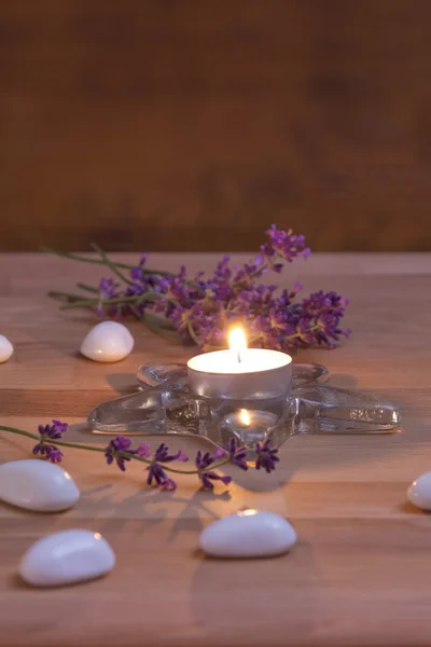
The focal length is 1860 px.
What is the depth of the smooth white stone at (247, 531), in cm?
59.2
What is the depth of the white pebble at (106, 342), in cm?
79.0
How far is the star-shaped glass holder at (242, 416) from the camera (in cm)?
68.8
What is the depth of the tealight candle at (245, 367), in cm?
67.6
